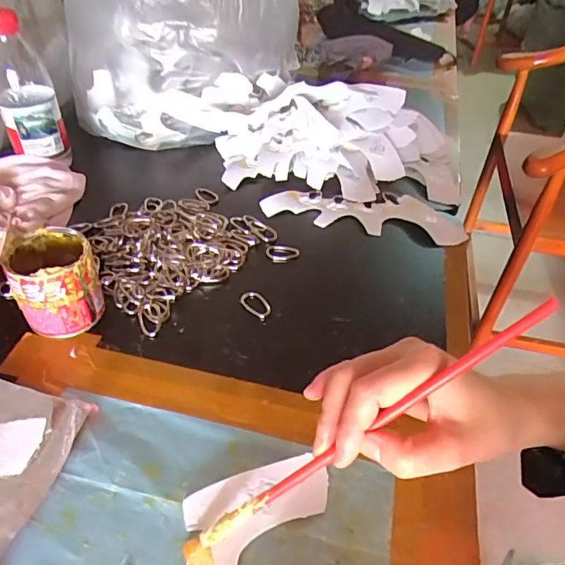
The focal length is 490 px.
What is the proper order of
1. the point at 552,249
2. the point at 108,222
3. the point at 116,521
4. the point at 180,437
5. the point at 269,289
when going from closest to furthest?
the point at 116,521 → the point at 180,437 → the point at 269,289 → the point at 108,222 → the point at 552,249

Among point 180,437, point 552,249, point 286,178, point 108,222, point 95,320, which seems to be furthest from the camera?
point 552,249

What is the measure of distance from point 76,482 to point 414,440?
0.732ft

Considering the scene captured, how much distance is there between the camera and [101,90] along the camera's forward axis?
0.62 meters

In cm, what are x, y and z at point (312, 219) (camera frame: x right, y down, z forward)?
(3.5, -7.2, 55.7)

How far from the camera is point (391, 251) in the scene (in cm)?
52.4

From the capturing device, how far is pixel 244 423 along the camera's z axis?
365 millimetres

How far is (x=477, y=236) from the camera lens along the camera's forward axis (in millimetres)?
1645

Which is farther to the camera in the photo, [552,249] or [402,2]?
[402,2]

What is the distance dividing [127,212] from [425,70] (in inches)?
27.17

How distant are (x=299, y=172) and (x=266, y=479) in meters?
0.39

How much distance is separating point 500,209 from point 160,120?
160.8 centimetres

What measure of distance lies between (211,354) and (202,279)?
0.279 ft

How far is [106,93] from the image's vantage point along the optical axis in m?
0.62

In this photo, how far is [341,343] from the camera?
1.412ft

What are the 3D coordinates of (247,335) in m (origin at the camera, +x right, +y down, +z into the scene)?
(-0.031, 0.047, 0.430)

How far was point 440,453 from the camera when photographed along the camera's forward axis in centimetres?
25.4

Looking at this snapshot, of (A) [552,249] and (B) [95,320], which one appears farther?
(A) [552,249]

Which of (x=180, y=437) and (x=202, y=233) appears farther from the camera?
(x=202, y=233)

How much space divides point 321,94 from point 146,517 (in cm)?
51.3

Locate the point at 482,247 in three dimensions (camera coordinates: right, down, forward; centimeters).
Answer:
(67.5, -11.7, 164.6)

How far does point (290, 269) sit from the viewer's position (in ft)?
1.63

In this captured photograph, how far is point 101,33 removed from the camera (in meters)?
0.59
